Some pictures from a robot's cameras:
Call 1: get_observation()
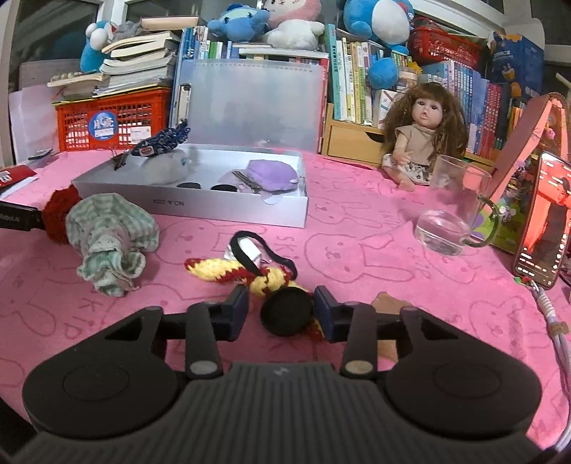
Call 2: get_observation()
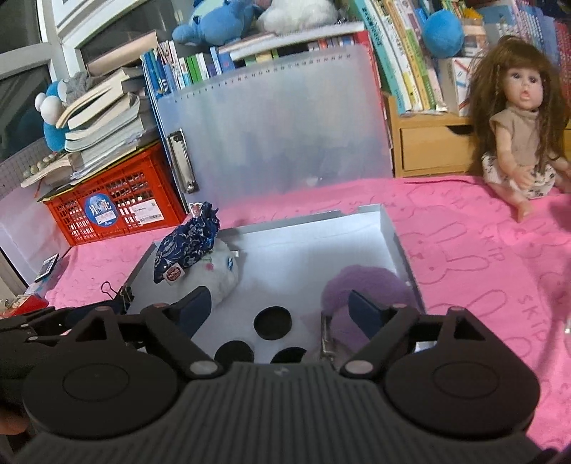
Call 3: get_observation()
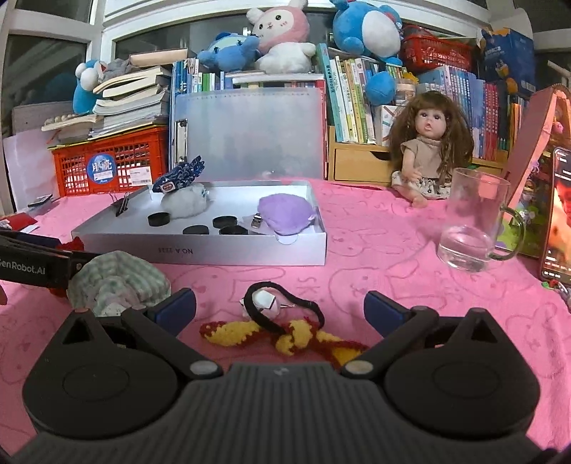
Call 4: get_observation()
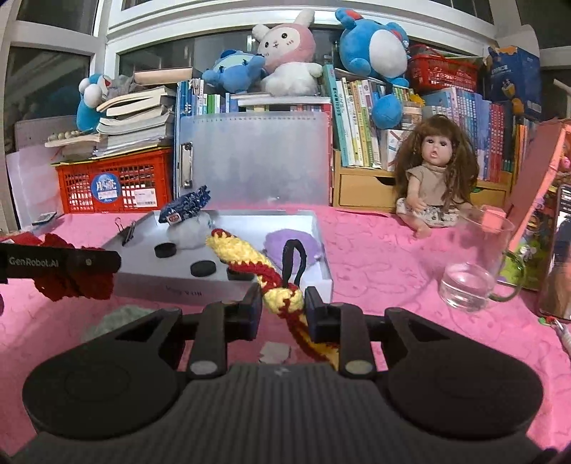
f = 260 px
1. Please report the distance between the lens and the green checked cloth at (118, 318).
6.3 inches
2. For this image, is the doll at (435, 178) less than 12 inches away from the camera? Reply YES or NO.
NO
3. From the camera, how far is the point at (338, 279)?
12.4 inches
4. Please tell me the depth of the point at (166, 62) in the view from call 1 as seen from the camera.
18.4 inches
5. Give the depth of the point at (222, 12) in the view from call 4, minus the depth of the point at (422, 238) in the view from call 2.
13.1 inches
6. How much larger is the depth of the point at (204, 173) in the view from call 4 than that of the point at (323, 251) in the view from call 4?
8.9 inches
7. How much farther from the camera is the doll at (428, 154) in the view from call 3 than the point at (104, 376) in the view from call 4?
16.3 inches
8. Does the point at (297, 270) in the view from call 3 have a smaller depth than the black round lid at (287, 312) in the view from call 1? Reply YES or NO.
NO
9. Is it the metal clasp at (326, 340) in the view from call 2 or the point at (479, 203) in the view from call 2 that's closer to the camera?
The metal clasp at (326, 340) in the view from call 2
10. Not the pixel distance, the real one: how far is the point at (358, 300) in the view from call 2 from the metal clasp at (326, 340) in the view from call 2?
3.0 inches
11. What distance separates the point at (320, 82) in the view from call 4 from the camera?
22.4 inches
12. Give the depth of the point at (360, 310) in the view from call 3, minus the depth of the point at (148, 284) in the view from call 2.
-4.1 inches
